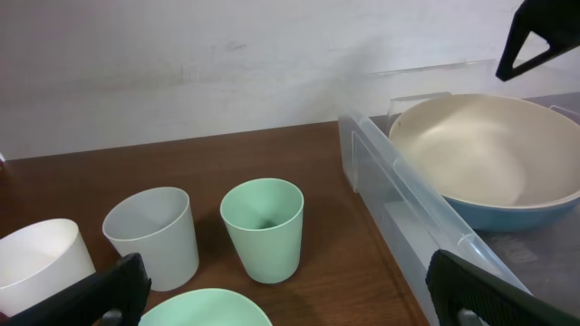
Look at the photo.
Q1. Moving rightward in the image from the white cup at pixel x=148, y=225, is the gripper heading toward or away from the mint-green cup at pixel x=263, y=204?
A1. toward

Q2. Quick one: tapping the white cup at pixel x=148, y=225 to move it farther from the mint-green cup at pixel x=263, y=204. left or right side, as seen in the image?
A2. right

